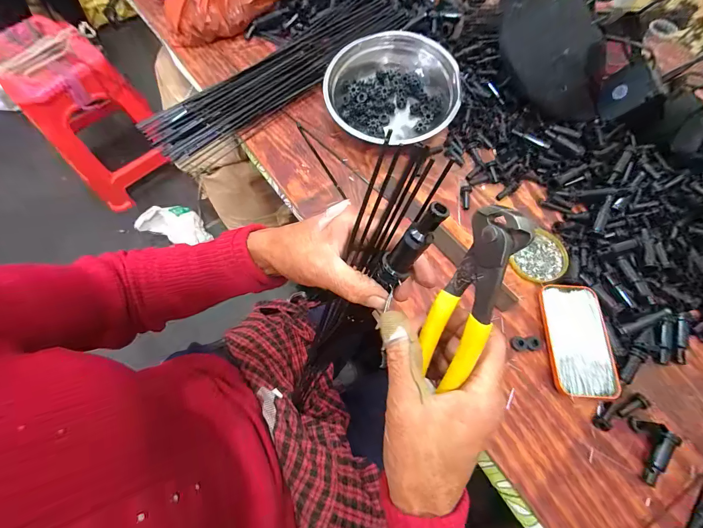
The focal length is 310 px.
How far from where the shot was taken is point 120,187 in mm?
1241

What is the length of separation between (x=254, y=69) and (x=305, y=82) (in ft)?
0.30

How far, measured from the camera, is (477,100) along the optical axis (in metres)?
0.57

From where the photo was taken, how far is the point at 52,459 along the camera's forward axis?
0.542 feet

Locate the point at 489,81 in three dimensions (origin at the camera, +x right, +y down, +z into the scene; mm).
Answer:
(263, -347, 583)

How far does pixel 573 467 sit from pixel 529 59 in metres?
0.64

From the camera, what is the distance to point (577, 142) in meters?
0.52

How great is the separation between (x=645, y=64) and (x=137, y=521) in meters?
0.80

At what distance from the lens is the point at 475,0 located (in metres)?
0.70

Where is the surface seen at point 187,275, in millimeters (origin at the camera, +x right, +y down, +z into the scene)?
(-168, 12, 313)

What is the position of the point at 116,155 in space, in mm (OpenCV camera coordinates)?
(-1111, -510, 1447)

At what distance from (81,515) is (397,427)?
0.579 ft

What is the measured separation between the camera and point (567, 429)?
0.38 meters

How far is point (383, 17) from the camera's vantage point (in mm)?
620

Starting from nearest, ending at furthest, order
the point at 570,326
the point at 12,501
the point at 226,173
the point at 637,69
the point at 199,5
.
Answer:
the point at 12,501 < the point at 570,326 < the point at 637,69 < the point at 199,5 < the point at 226,173

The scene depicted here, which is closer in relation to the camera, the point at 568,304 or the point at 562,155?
the point at 568,304

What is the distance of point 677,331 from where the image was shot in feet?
1.36

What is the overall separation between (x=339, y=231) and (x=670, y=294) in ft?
1.66

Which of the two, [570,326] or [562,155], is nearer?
[570,326]

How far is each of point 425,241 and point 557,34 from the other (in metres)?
0.59

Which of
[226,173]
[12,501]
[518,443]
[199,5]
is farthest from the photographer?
[226,173]

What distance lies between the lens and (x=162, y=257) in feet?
1.04

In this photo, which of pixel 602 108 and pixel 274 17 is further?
pixel 274 17
